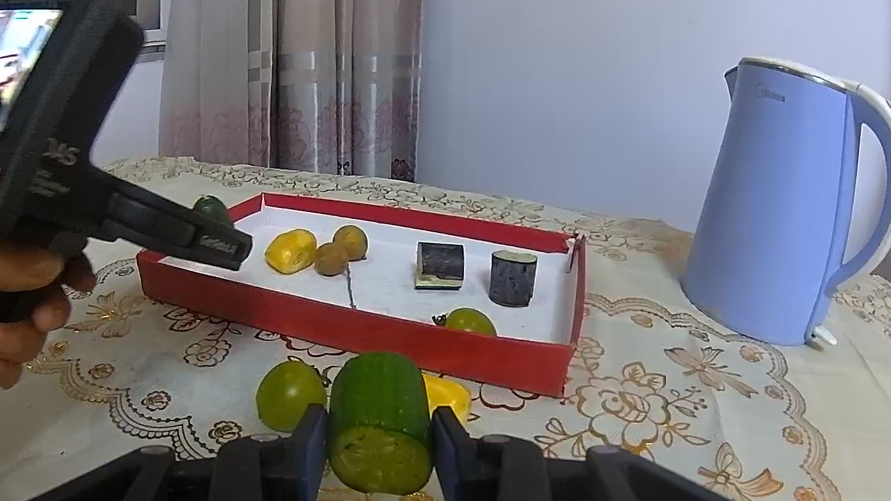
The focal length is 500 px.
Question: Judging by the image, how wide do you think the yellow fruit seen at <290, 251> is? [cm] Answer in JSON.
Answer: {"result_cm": 4.4}

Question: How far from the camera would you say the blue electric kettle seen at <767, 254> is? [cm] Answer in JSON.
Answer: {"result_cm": 31.8}

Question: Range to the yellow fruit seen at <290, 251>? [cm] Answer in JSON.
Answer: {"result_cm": 39.9}

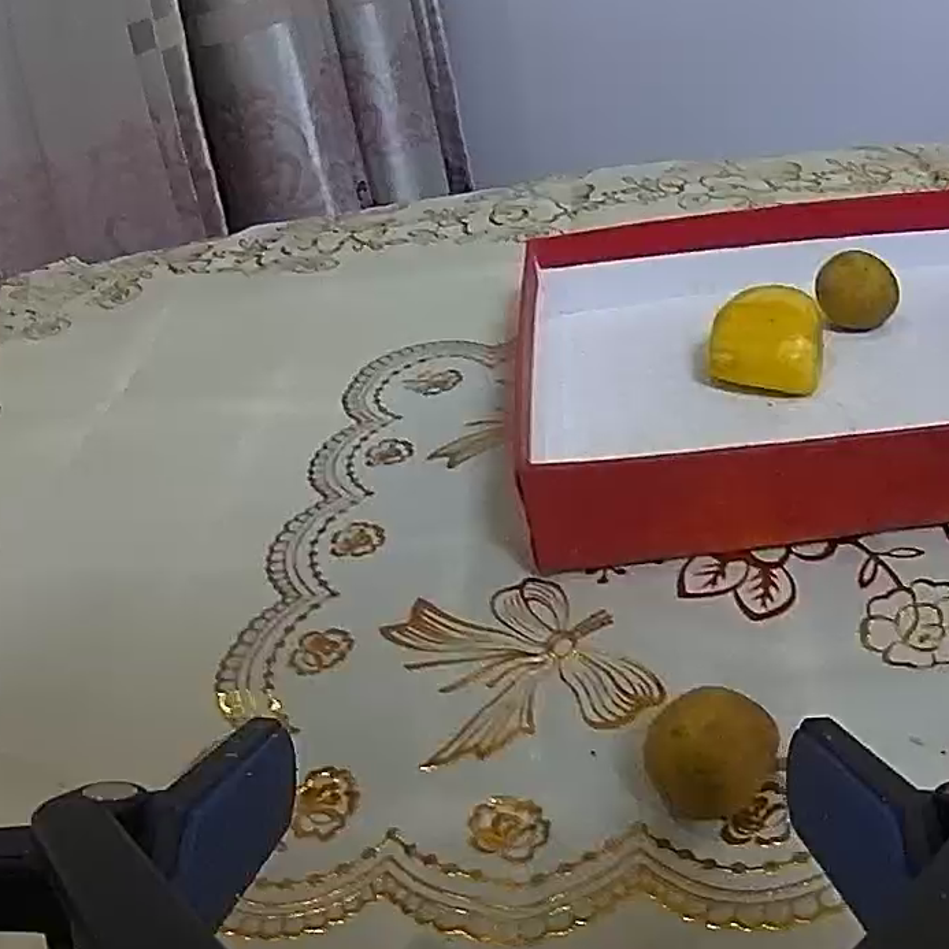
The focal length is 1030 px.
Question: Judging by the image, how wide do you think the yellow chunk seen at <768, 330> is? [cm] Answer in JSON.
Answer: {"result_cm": 3.8}

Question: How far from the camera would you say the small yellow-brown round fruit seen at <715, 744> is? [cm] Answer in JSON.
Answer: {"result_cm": 19.5}

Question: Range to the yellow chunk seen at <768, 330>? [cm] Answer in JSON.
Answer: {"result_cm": 33.4}

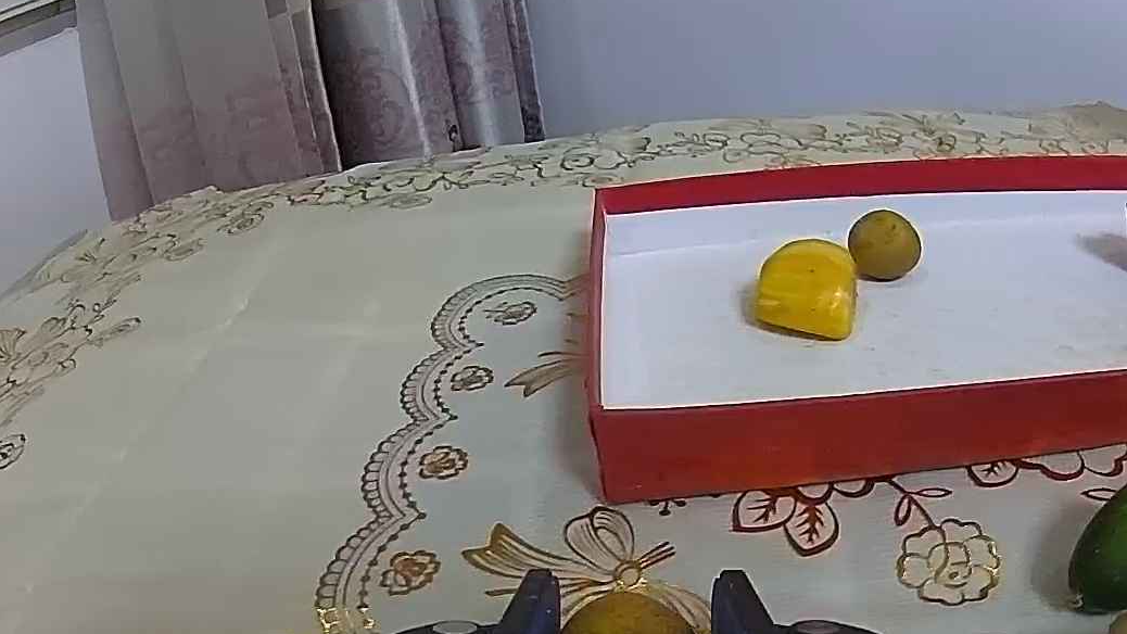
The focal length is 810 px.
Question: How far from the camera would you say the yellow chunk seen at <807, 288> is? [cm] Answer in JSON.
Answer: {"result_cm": 29.9}

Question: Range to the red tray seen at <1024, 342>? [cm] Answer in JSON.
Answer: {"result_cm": 29.3}

